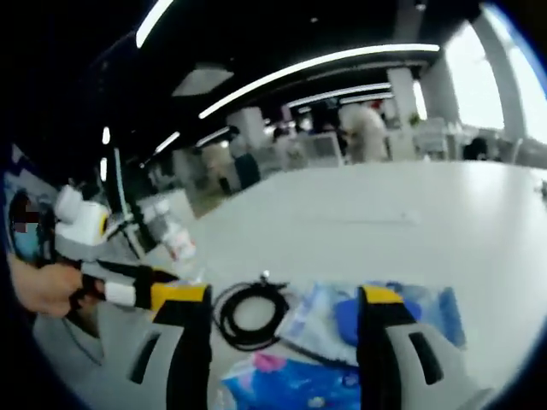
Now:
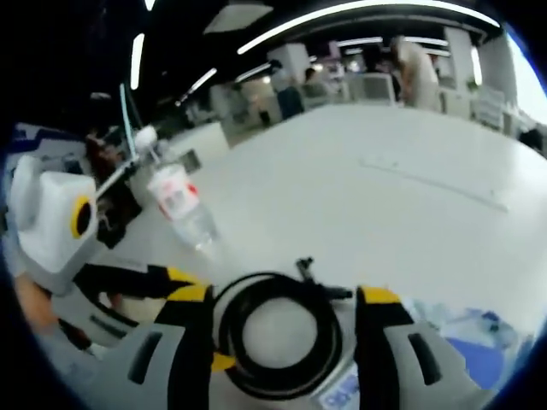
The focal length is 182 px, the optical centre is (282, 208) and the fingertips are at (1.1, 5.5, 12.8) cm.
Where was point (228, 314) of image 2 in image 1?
[223, 311]
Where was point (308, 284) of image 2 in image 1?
[267, 286]
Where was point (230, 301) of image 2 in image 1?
[222, 306]
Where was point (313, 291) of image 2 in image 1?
[270, 289]
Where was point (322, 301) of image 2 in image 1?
[276, 294]
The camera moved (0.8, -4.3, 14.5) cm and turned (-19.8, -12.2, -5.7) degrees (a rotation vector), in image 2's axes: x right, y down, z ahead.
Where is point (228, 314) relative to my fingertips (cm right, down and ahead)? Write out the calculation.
Same point in image 1: (223, 311)
Lens distortion: significant, but it mostly cancels in the depth
Without the rotation = (223, 311) rotated by (19.8, 12.2, 5.7) degrees = (263, 233)
Shift in y = 233 - 314 = -81 px
Pixels from centre = 233 - 208 = 25 px
Depth = (focal length * move down - pixels from centre * move ahead) / shift = (182 * (-4.3) - 25 * 14.5) / (-81) = (-782.6 - 362.5) / (-81) = -1145.1 / (-81) = 14.1 cm
Right of the camera: about -5.0 cm
Down from the camera: about 9.8 cm
From the fingertips = (right, down, depth) - fingertips = (-5.0, 9.8, 14.1) - (1.1, 5.5, 12.8) = (-6.1, 4.3, 1.3) cm
If I closed now, would that point be between the fingertips? no
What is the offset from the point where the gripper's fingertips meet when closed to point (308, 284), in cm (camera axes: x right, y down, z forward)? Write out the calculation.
Same point in image 1: (267, 286)
Lens distortion: small
Without the rotation = (267, 286) rotated by (19.8, 12.2, 5.7) degrees = (302, 219)
Shift in y = 219 - 284 = -65 px
Pixels from centre = 219 - 208 = 11 px
Depth = (focal length * move down - pixels from centre * move ahead) / shift = (182 * (-4.3) - 11 * 14.5) / (-65) = (-782.6 - 159.5) / (-65) = -942.1 / (-65) = 14.5 cm
Right of the camera: about 2.2 cm
Down from the camera: about 6.5 cm
From the fingertips = (right, down, depth) - fingertips = (2.2, 6.5, 14.5) - (1.1, 5.5, 12.8) = (1.1, 1.0, 1.7) cm
If I closed now, would that point be between the fingertips? no
